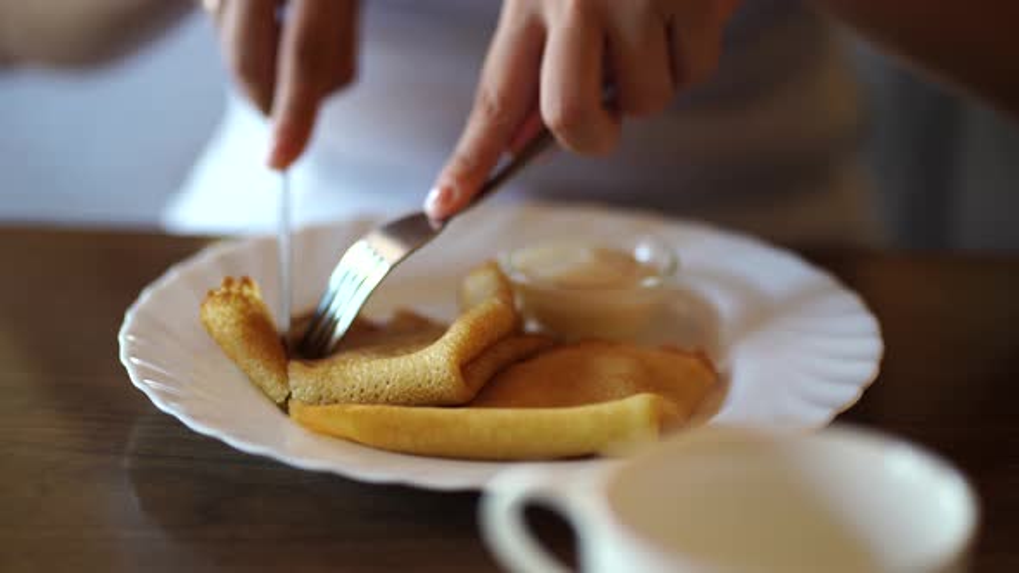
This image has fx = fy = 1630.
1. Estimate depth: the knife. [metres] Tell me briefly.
About 0.591 m.
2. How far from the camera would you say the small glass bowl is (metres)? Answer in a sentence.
I'd say 0.549 m.
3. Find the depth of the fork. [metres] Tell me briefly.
0.517 m.
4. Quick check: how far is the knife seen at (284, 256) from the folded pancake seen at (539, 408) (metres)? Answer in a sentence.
The distance is about 0.159 m.
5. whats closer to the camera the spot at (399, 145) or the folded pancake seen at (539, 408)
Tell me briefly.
The folded pancake seen at (539, 408).
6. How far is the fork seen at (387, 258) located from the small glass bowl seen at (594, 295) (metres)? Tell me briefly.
Roughly 0.076 m in a straight line.
